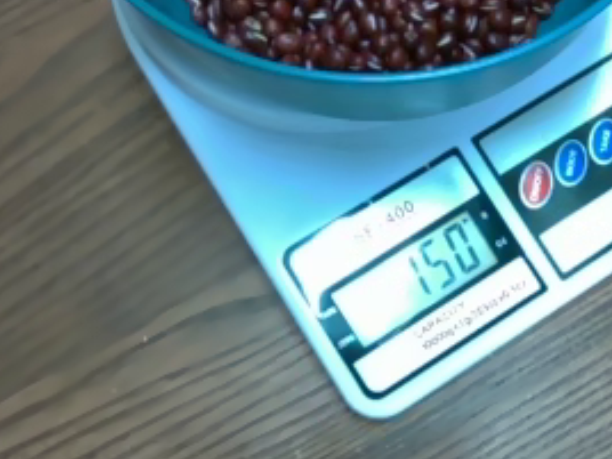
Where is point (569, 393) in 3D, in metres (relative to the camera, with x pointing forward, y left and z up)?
(0.237, -0.088, -0.055)

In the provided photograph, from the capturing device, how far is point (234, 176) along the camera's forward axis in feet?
0.82

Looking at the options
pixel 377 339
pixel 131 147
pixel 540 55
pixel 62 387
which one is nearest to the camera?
pixel 540 55

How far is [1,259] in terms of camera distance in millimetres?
274

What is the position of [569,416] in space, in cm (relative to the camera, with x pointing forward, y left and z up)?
(23.5, -8.8, -6.2)

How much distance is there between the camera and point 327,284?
23.8cm

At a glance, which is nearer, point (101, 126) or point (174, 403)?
point (174, 403)

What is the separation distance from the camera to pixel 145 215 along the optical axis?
0.27m

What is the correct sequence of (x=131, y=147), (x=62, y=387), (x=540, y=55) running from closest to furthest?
(x=540, y=55)
(x=62, y=387)
(x=131, y=147)

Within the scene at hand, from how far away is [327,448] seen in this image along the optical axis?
24.2 cm

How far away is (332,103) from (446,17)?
5.2 cm

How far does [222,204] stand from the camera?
0.27 meters

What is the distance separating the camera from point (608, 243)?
233mm

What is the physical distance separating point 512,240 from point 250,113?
93 mm

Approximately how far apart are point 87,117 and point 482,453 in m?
0.18

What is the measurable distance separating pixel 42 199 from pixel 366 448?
0.14 meters

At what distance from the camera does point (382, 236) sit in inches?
9.43

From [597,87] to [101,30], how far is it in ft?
0.59

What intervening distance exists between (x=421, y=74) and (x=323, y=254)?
8.9 cm

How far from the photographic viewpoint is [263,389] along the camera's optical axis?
0.820 feet

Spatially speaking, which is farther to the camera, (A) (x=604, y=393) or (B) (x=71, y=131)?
(B) (x=71, y=131)

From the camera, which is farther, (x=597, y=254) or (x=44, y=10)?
(x=44, y=10)

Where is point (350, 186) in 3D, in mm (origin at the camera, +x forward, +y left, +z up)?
(244, -15, 14)
